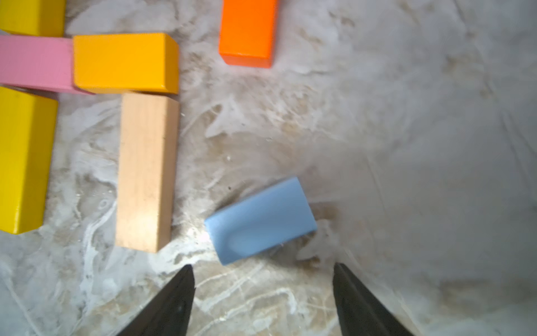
Query: Using the camera on the wrist, should the hand be nudged up or down to point right at the pale blue block at pixel (260,217)? Return JSON.
Result: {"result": "up"}
Query: The gripper needs to line up with the pale blue block at pixel (260,217); what side-to-side move does that take, in centimetres? Return JSON. Positive means left.
Result: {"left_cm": 0.3}
Query: How far do I shift left or right to line up with the tan block at pixel (146,172), in centimetres? Return JSON. Positive means left.
Result: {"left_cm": 7.3}
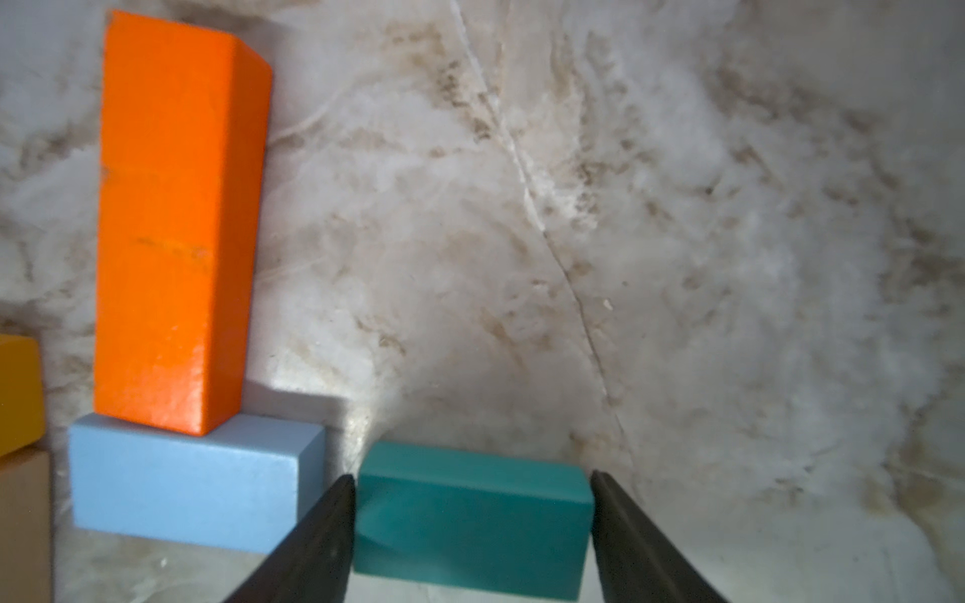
Query: Using the camera on the wrist, should the hand be nudged up or down to point right at the light blue block at pixel (188,485)? Return JSON.
Result: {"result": "up"}
Query: The gripper needs to line up with the short teal block at pixel (470,517); what side-to-side move does that take, in centimetres? Return JSON. Positive means left.
Result: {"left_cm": 0.2}
Query: How far do I shift left or right to line up with the light blue block at pixel (188,485), in centimetres? Return JSON. Count left as positive.
Result: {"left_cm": 7.3}
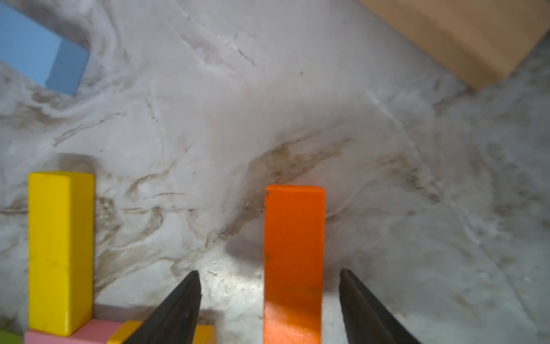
Query: Using the camera on the wrist, should the hand be nudged up or down to point right at the small orange block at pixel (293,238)? Return JSON.
Result: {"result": "up"}
Query: The gripper needs to line up with the small orange block; what side-to-side move does that take, in centimetres? Return JSON. Count left as positive.
Result: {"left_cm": -1.0}
